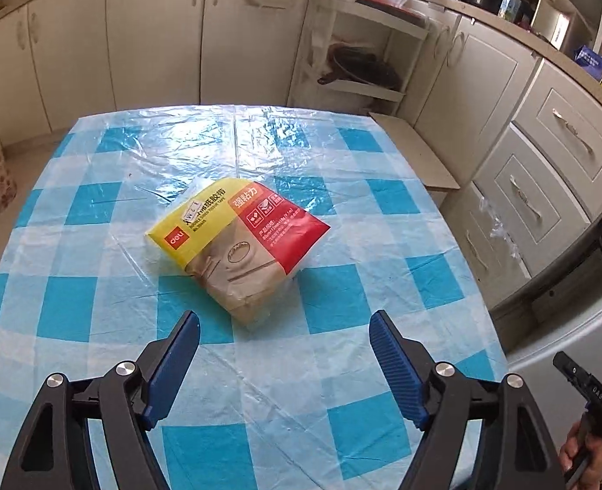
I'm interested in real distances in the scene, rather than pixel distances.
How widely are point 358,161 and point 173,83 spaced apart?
914 mm

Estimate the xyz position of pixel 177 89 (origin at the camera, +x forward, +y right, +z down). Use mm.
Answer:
(855, -477, -614)

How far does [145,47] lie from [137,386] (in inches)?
43.07

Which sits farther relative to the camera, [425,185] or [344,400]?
[425,185]

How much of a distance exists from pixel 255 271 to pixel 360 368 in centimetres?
10.5

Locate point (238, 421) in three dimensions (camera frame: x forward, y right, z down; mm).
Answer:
(143, -38, 114)

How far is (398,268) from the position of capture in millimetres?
243

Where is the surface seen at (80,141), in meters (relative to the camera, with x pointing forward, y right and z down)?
(0.252, -0.294, -0.141)

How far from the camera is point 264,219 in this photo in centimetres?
20.9

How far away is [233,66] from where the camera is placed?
2.772 ft

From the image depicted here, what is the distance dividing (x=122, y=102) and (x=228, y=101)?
0.457m

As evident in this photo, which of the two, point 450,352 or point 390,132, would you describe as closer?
point 450,352

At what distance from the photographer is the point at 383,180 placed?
1.051 ft

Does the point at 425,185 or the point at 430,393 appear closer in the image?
the point at 430,393

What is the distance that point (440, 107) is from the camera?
725 mm

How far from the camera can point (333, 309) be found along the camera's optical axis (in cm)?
20.6

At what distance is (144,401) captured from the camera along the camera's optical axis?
0.059 meters

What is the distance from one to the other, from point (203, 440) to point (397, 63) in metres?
1.190

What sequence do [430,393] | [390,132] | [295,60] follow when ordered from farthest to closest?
[295,60]
[390,132]
[430,393]

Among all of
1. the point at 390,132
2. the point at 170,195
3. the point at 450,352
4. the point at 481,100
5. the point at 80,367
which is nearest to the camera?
the point at 80,367

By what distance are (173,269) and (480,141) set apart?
80.8cm

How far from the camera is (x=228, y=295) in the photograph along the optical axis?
178 millimetres

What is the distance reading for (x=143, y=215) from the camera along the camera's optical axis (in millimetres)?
216
